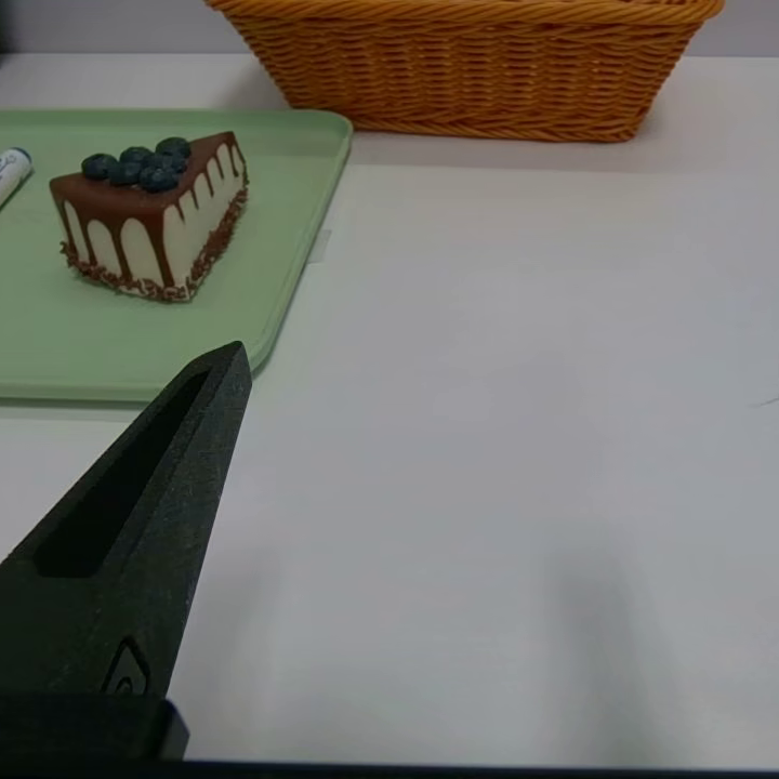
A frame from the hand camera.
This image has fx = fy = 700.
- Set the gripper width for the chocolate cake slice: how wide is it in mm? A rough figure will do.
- 86 mm.
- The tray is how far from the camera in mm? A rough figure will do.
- 300 mm.
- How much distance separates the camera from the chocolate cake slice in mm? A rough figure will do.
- 287 mm.
